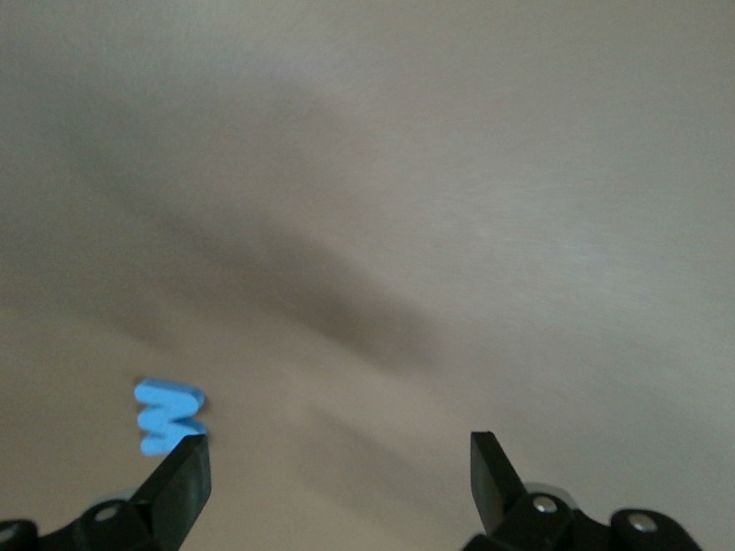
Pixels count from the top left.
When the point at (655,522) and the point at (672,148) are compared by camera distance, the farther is the point at (672,148).
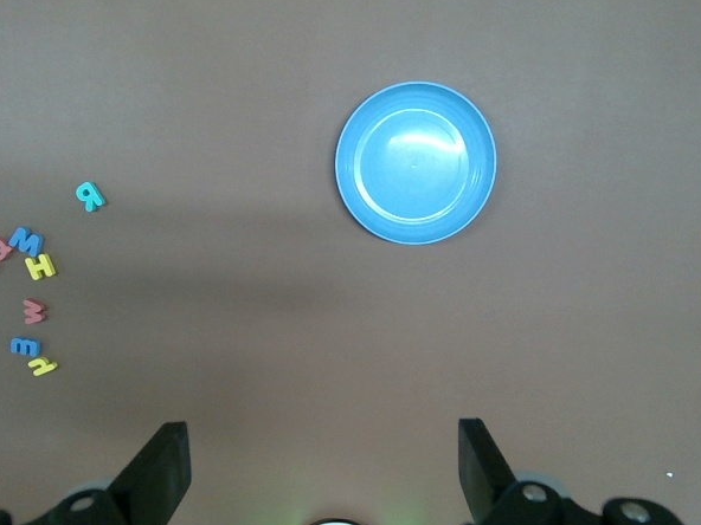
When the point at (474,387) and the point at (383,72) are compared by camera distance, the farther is the point at (474,387).
